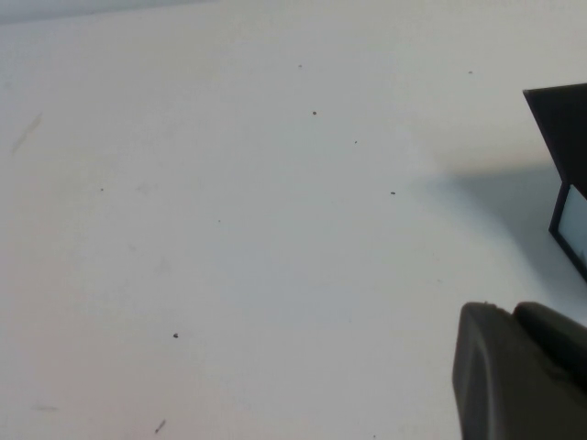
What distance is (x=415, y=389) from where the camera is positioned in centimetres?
25.3

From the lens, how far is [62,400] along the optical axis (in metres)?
0.273

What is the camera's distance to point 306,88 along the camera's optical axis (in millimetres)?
473

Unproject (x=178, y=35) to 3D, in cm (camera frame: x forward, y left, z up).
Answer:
(58.2, 11.6, 20.1)

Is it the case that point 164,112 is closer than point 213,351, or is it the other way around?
point 213,351

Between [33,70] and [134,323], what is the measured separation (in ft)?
1.223

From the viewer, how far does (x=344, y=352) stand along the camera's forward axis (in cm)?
27.2

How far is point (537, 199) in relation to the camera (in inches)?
13.19

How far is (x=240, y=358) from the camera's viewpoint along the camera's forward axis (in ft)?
0.909

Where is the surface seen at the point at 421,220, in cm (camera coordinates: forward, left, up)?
(33.5, -7.9, 0.4)

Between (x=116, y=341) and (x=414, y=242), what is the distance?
0.572 feet

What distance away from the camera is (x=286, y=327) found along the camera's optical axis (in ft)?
0.945

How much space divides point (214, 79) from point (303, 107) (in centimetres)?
10.3

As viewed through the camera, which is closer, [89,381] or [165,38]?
[89,381]

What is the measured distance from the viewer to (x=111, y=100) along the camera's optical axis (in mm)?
495

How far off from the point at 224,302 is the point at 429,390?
0.118 m

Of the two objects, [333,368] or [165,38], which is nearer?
[333,368]
